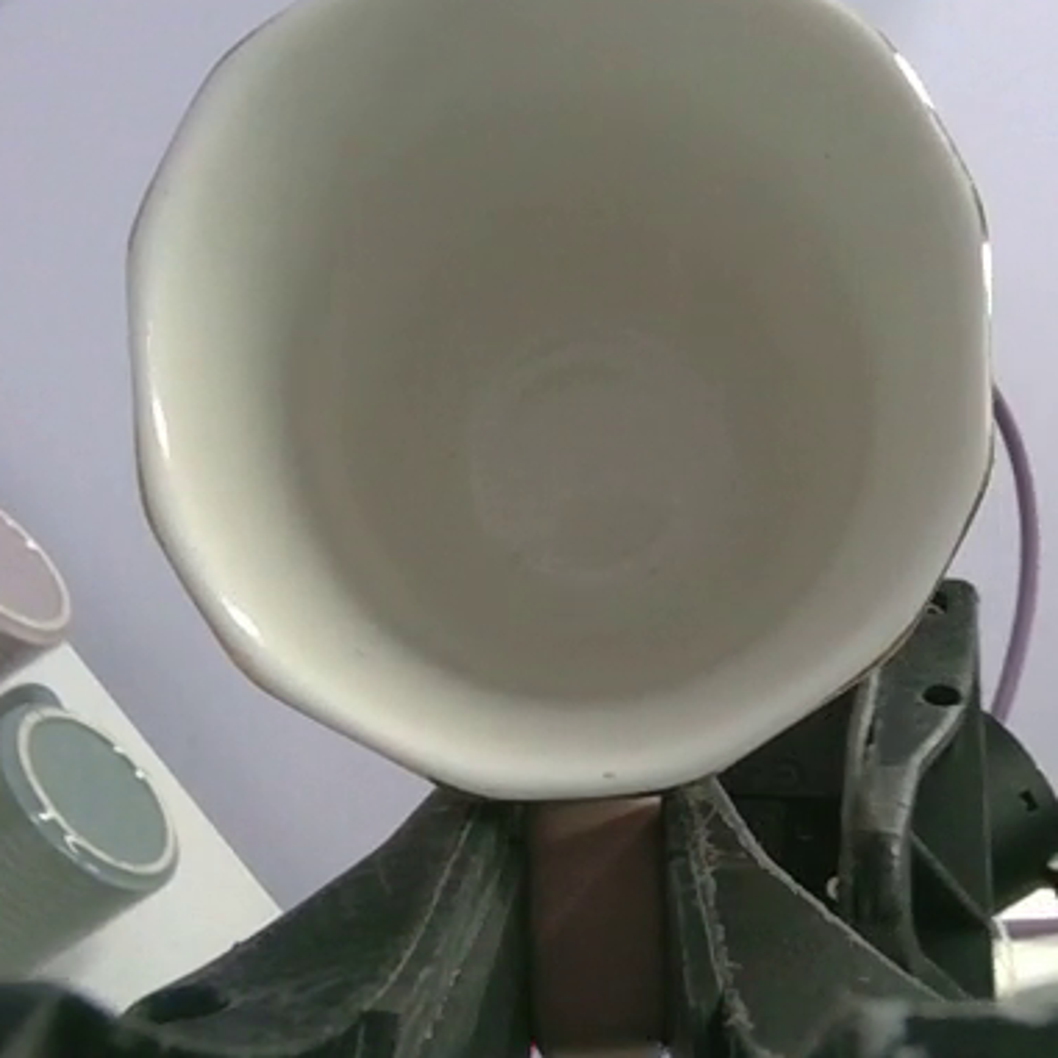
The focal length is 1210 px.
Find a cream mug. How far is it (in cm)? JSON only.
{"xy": [562, 290], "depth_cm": 14.2}
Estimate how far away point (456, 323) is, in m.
0.14
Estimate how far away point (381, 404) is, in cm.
13.8
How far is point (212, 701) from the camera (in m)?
0.82
